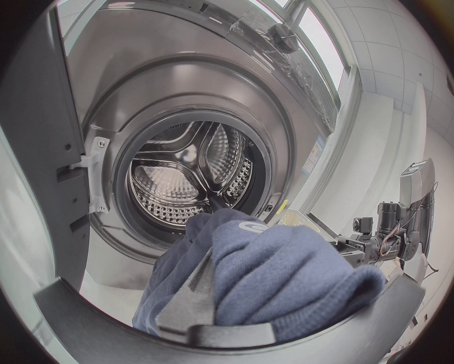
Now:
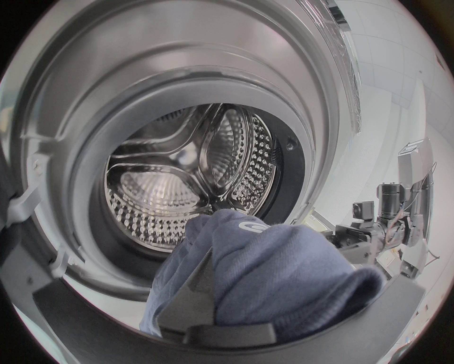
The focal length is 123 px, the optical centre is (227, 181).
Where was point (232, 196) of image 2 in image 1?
[227, 192]
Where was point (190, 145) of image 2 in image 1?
[192, 146]
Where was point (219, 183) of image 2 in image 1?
[216, 180]
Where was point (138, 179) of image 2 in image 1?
[149, 172]
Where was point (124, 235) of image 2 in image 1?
[137, 204]
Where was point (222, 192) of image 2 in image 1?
[218, 188]
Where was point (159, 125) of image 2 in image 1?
[168, 130]
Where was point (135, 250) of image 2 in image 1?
[143, 216]
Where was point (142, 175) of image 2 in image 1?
[152, 168]
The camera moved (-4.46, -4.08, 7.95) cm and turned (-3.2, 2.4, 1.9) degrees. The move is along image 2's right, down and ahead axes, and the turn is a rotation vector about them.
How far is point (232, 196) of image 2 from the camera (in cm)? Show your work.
Match in image 1: (227, 192)
Lens distortion: small
Without the rotation = (227, 192) rotated by (3.2, -2.4, -1.9) degrees = (222, 185)
Disparity in y = 185 - 196 = -11 px
Pixels from centre = 185 - 181 = 4 px
Depth = (focal length × move down - pixels from centre × move ahead) / disparity = (123 × (-4.08) - 4 × 7.95) / (-11) = (-501.84 - 31.8) / (-11) = -533.64 / (-11) = 48.5 cm
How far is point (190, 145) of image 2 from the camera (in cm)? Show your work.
Match in image 1: (192, 146)
Lens distortion: small
Without the rotation = (192, 146) rotated by (3.2, -2.4, -1.9) degrees = (184, 139)
Disparity in x = 184 - 190 = -6 px, too small to triangulate
Depth by eye ≈ 34.1 cm
